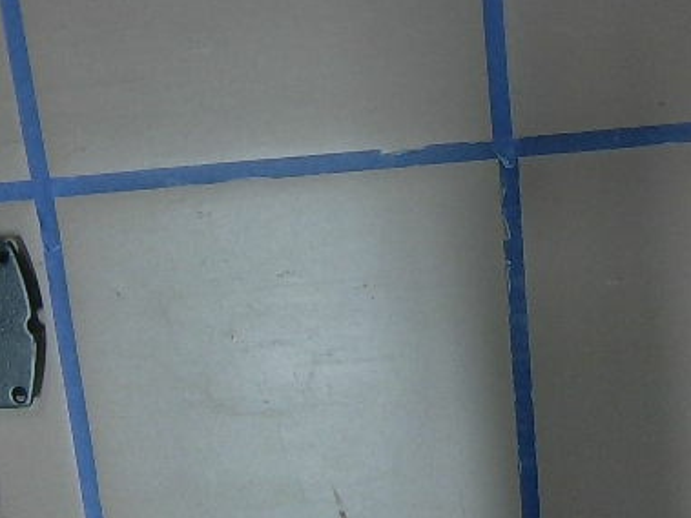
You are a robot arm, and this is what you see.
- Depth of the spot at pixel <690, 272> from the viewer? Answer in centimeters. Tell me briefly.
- The spot at pixel <690, 272> is at a depth of 42.3 cm.
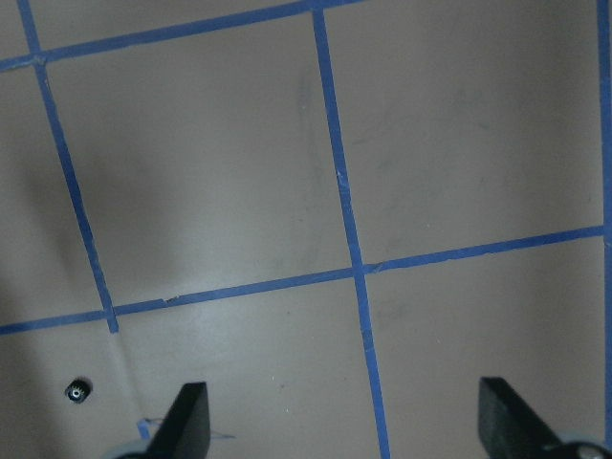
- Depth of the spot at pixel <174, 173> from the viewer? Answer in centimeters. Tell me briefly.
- The spot at pixel <174, 173> is at a depth of 40.3 cm.
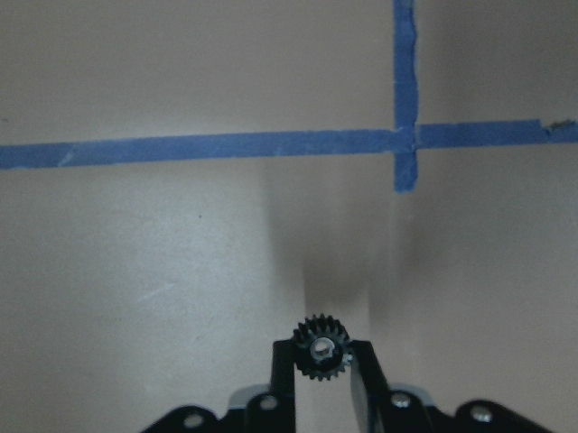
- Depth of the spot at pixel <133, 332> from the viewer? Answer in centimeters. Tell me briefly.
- The spot at pixel <133, 332> is at a depth of 18.6 cm.
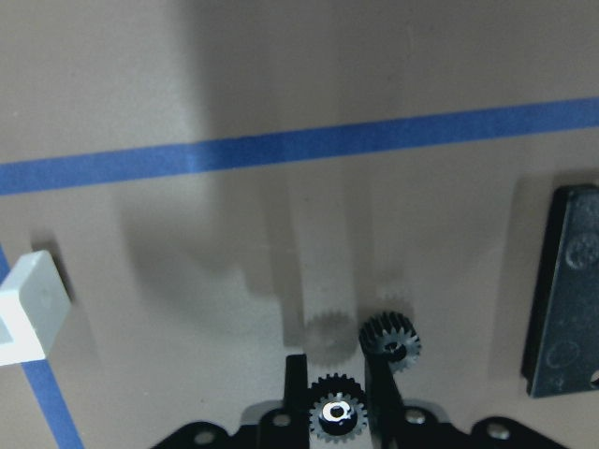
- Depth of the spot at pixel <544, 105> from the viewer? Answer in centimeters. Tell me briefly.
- The spot at pixel <544, 105> is at a depth of 14.0 cm.
